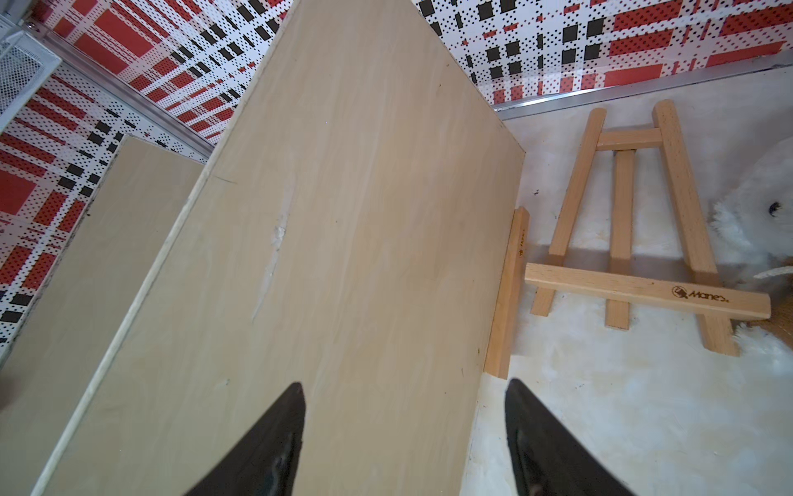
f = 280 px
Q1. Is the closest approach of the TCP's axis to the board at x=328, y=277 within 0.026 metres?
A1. No.

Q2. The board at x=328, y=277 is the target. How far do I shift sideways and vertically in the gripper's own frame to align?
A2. Move 0.051 metres left and 0.020 metres down.

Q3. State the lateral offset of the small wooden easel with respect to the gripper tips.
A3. Estimate: 0.285 metres right.

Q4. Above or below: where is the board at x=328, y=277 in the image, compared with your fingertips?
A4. The board at x=328, y=277 appears above the fingertips in the image.

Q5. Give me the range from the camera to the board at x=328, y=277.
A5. Close to 0.197 metres.

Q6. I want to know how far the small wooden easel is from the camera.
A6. About 0.249 metres.

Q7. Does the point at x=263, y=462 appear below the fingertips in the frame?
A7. Yes.

